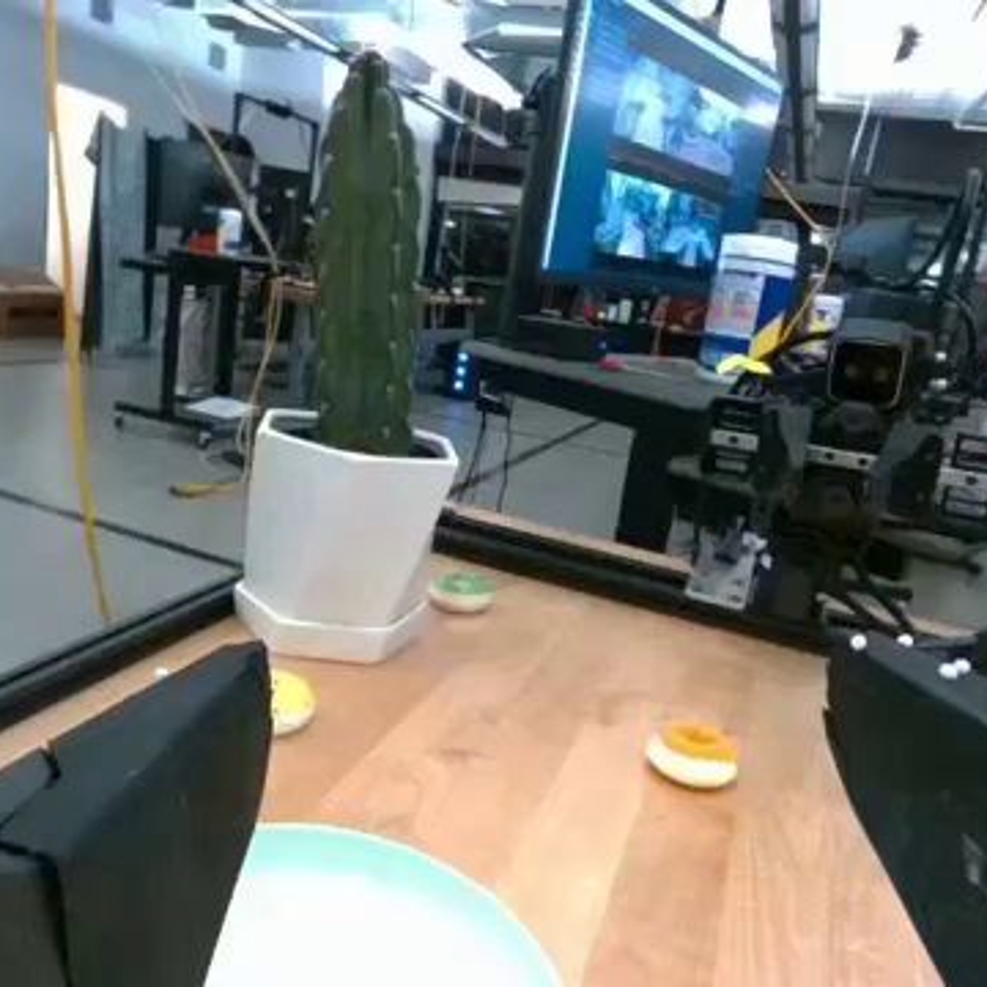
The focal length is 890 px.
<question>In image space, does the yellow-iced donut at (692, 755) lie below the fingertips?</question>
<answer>yes</answer>
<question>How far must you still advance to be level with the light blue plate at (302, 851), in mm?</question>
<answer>198</answer>
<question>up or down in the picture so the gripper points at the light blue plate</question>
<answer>down</answer>
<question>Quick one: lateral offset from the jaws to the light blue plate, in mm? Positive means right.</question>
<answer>-76</answer>
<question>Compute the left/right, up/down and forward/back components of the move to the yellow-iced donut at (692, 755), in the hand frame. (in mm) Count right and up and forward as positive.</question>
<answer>(118, -245, 320)</answer>
